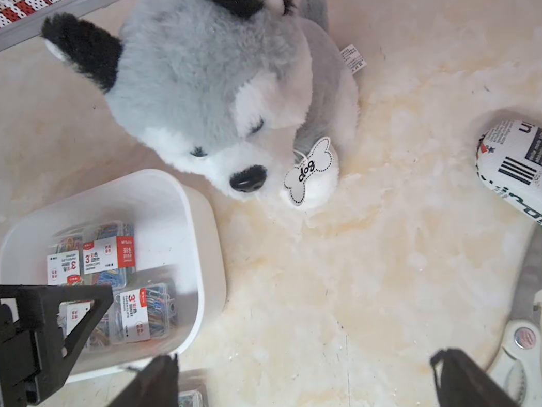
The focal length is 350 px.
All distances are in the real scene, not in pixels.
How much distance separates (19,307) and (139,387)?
0.217 meters

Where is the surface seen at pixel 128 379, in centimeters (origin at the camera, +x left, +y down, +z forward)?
(15.5, 18.1, 41.4)

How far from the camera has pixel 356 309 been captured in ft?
1.073

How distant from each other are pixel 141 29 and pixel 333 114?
0.543 ft

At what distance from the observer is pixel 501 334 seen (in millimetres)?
279

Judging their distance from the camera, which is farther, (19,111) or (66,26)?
(19,111)

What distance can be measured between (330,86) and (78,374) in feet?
1.106

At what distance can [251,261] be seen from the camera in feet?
1.218

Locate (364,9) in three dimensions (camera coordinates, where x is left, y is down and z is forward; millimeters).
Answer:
(-100, -192, 350)

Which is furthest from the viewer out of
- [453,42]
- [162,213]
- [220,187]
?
[162,213]

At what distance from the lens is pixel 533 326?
265mm

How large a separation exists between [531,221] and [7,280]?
52.6 centimetres

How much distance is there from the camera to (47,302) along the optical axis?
9.98 inches

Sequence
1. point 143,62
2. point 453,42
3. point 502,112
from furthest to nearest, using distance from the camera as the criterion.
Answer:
point 453,42, point 502,112, point 143,62

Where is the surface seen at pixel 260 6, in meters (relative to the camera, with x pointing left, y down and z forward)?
(0.004, -0.087, 0.160)

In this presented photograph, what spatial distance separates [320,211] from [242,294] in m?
0.115

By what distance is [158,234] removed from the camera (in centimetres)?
41.4

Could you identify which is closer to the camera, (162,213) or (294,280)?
(294,280)

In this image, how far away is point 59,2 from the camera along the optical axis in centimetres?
55.1

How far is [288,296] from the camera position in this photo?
35.3cm

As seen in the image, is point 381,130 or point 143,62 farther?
point 381,130

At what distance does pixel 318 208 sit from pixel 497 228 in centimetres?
16.3

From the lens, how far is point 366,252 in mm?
328
